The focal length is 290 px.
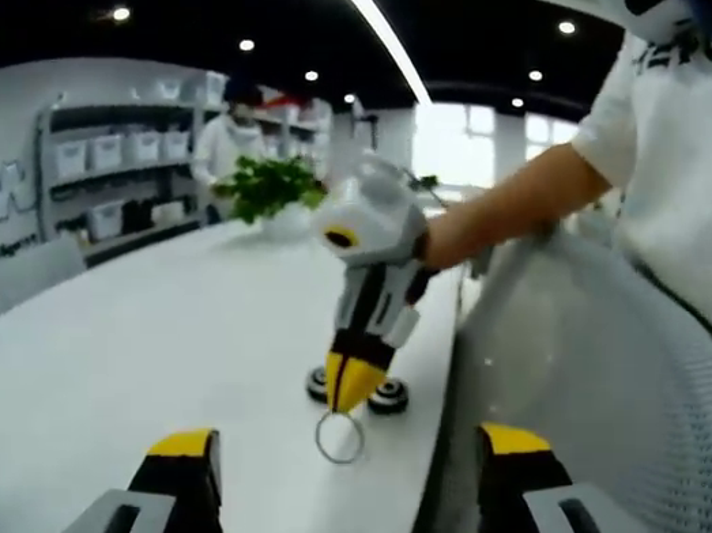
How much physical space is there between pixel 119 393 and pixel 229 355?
0.16m

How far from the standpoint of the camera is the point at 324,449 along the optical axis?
0.692ft

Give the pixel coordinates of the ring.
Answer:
(339, 437)

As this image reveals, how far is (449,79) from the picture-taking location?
144.37 inches

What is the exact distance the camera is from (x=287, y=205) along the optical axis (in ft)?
3.06

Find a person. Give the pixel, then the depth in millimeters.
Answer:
[230,142], 1447 millimeters

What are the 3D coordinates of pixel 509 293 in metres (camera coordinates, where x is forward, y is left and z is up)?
(0.327, -0.194, -0.029)

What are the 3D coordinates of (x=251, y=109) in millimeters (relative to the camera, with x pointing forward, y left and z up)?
(1502, 617, 979)

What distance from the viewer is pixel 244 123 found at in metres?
1.50

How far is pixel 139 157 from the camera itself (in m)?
1.64

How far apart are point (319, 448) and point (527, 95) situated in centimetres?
501.8

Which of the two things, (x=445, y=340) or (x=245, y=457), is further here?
(x=445, y=340)

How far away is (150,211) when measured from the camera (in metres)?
1.94

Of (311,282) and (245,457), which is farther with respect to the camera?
(311,282)

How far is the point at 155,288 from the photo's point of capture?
55.8cm

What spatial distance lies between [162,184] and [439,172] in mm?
4178

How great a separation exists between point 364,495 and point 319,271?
1.717 ft

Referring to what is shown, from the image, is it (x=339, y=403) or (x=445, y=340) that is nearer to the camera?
(x=339, y=403)

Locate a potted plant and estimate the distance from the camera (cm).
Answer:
[271, 188], 87.8 cm

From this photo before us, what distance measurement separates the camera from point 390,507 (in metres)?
0.16
